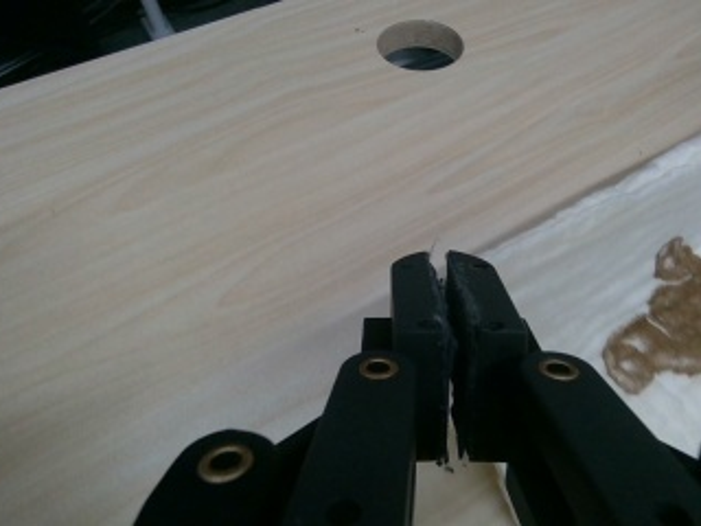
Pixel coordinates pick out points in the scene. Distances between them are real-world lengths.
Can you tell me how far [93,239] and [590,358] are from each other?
0.670ft

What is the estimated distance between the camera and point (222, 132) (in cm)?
23.8

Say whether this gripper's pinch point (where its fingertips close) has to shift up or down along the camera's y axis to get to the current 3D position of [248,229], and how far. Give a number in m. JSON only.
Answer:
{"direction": "up", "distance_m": 0.022}

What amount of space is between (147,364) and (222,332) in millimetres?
28

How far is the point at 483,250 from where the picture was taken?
19.4 centimetres

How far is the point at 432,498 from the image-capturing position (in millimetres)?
146

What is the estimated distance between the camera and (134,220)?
213mm

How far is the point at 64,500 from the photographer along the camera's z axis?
156mm

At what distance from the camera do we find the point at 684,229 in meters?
0.19

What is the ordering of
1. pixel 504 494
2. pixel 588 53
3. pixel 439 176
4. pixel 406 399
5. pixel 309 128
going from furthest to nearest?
pixel 588 53 → pixel 309 128 → pixel 439 176 → pixel 504 494 → pixel 406 399

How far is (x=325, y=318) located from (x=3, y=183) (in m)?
0.16

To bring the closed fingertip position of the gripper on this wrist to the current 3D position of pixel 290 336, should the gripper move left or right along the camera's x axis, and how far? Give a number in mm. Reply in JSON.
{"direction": "left", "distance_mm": 43}

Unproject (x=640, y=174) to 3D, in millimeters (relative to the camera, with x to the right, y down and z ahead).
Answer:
(135, -41, 208)

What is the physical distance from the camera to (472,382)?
7.8cm

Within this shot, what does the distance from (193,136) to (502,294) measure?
19.5 centimetres

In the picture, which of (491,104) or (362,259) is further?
(491,104)

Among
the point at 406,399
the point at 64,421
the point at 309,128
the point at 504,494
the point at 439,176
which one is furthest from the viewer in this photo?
the point at 309,128

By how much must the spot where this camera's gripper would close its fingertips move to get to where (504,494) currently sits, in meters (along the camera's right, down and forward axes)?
(0.028, 0.065, 0.032)

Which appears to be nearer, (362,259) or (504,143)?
(362,259)

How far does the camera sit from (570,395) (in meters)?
0.06

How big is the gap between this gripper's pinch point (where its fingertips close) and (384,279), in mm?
78

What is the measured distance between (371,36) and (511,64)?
0.08 metres

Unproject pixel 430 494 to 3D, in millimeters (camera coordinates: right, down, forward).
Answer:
(25, 73, 147)

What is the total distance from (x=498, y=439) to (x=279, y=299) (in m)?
0.12

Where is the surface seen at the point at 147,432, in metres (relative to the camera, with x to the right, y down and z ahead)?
(-0.067, 0.057, 0.165)

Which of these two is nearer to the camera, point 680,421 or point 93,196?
point 680,421

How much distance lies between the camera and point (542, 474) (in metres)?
0.07
